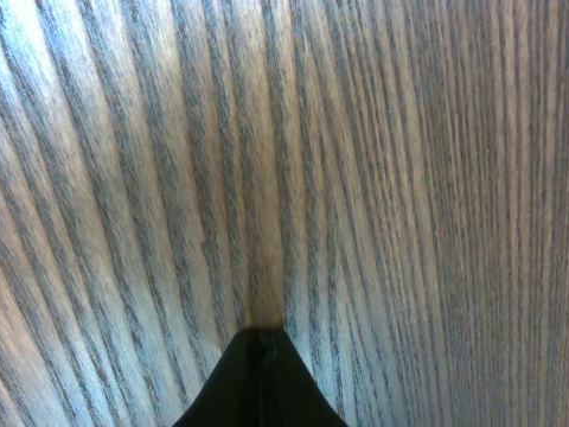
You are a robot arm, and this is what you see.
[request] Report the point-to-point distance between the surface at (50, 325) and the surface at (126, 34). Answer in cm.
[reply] ~6.8 centimetres
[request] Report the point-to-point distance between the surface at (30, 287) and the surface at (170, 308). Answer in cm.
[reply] ~3.2 centimetres
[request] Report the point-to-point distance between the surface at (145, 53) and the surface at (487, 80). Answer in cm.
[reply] ~6.6 centimetres
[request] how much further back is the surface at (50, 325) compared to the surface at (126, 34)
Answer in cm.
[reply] ~2.1 centimetres
